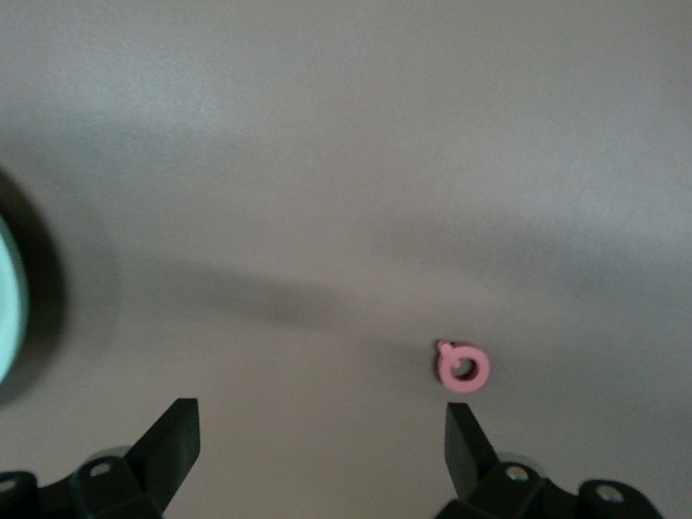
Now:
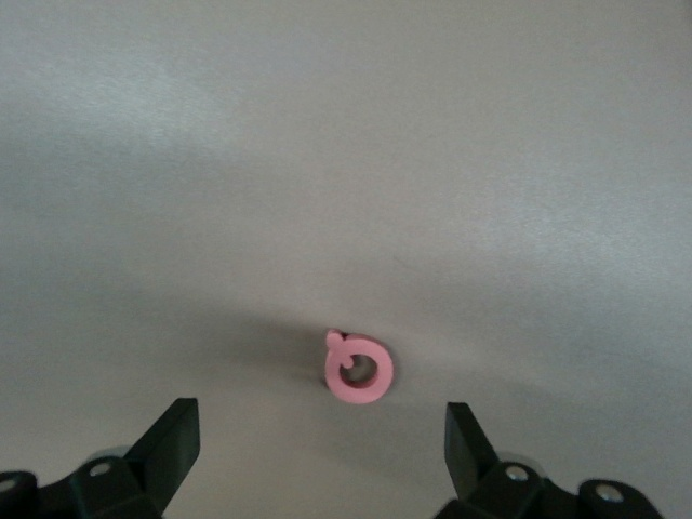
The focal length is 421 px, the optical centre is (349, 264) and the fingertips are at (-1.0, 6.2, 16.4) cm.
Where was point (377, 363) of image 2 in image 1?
[478, 363]
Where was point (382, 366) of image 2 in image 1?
[481, 364]
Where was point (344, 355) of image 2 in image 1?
[453, 360]
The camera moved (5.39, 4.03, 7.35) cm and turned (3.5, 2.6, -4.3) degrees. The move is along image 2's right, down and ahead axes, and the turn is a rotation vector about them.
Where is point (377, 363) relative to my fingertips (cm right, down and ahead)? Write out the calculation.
Match in image 1: (478, 363)
Lens distortion: small
Without the rotation = (478, 363) rotated by (-3.5, -2.6, 4.3) degrees = (451, 398)
Parallax in x = 451 - 377 = 74 px
Pixels from centre = 451 - 349 = 102 px
Depth = (focal length × move right - pixels from centre × move ahead) / parallax = (421 × 5.39 - 102 × 7.35) / 74 = (2269.19 - 749.7) / 74 = 1519.49 / 74 = 20.5 cm
Right of the camera = (x - centre x) × depth / focal length = (377 - 349) × 20.5 / 421 = 1.4 cm
Down from the camera = (y - centre y) × depth / focal length = (363 - 264) × 20.5 / 421 = 4.8 cm
From the fingertips = (right, down, depth) - fingertips = (1.4, 4.8, 20.5) - (-1.0, 6.2, 16.4) = (2.4, -1.4, 4.1) cm
Would the fingertips close on that exact spot? no
